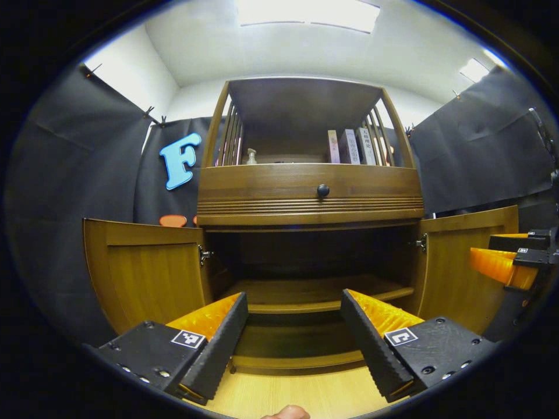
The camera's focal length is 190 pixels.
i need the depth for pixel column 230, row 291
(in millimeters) 486
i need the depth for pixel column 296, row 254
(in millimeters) 704
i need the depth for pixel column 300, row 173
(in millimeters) 385
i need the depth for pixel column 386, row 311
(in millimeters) 88
